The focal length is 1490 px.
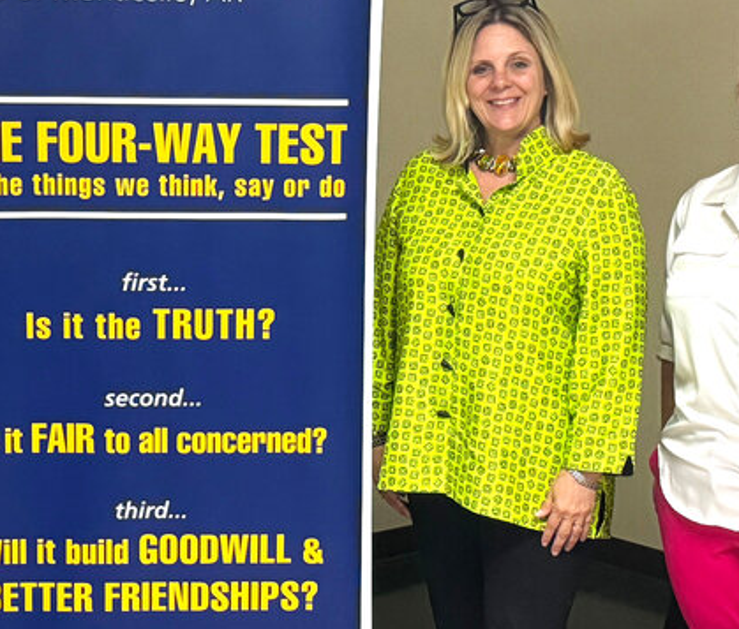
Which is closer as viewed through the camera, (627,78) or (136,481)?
(136,481)

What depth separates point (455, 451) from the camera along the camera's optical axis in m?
2.55

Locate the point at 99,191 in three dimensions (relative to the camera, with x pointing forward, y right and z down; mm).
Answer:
(2518, -456, -208)

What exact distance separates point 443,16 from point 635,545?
1816 mm

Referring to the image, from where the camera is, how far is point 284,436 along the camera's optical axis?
2615 millimetres

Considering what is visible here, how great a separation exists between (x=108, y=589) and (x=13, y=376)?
41 cm

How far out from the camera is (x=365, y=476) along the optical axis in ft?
8.64

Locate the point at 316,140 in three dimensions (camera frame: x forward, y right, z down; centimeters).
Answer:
(255, -9, -30)

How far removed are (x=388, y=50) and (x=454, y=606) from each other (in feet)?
7.98

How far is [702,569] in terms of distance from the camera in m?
2.56

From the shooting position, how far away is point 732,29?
4.45m

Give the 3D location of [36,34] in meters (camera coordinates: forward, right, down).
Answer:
(2.47, -0.55, -0.46)

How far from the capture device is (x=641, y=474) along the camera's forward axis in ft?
15.9

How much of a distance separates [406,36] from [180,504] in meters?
2.48

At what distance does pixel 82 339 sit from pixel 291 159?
18.7 inches

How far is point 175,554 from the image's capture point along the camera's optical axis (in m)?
2.61

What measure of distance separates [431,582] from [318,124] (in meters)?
0.84

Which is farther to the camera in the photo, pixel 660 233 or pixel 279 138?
pixel 660 233

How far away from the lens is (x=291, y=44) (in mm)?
2522

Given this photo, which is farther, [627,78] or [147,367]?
[627,78]

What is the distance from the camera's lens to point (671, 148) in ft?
15.3
